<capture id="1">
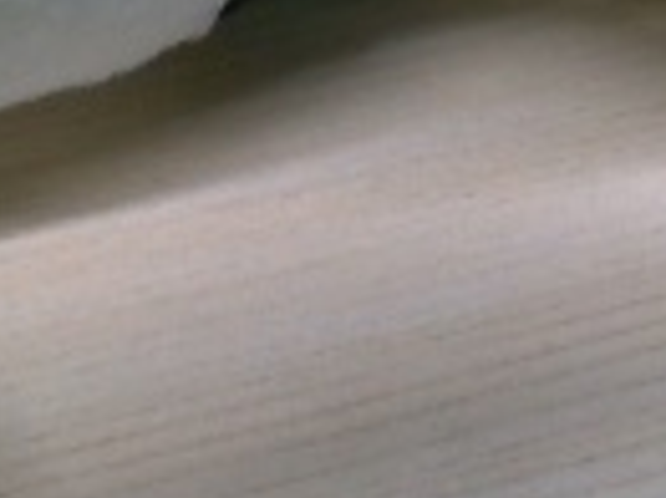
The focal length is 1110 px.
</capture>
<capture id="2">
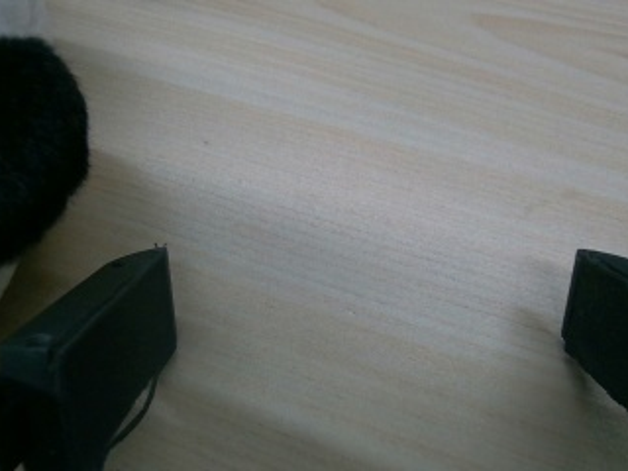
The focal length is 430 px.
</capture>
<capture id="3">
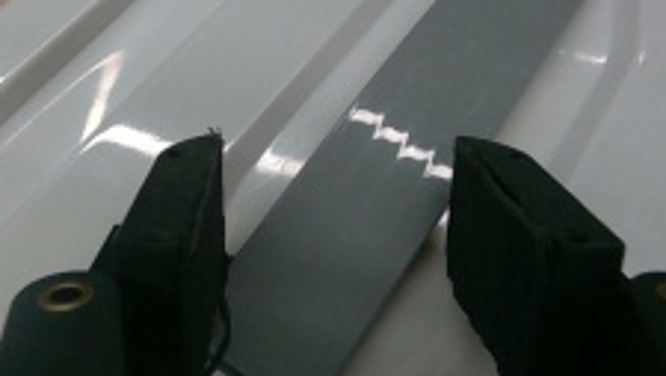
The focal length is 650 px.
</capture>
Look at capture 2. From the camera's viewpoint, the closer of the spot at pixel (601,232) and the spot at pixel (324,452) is the spot at pixel (324,452).
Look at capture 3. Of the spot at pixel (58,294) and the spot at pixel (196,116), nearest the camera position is the spot at pixel (58,294).
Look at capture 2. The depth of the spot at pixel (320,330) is 10 cm.
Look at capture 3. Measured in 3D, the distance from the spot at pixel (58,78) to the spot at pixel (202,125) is 4 cm.
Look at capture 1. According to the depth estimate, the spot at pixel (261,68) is 13 cm from the camera.
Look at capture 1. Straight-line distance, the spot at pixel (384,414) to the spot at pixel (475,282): 2 cm.
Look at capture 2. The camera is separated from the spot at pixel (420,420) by 9 cm.
